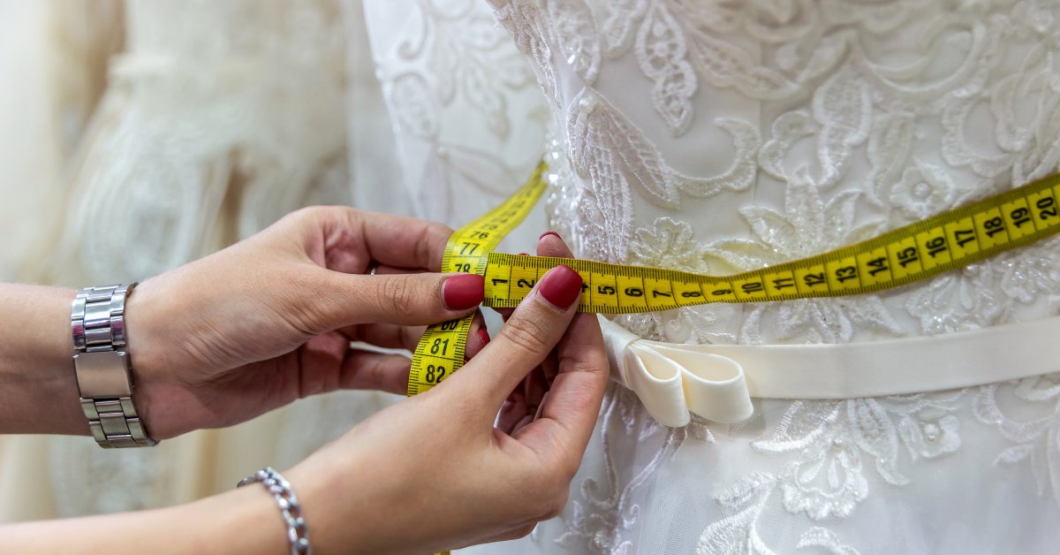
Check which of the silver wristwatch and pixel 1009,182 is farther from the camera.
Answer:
the silver wristwatch
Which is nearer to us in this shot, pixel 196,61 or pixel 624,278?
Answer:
pixel 624,278
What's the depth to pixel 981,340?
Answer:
345 millimetres
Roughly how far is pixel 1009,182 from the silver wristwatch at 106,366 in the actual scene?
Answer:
312 millimetres
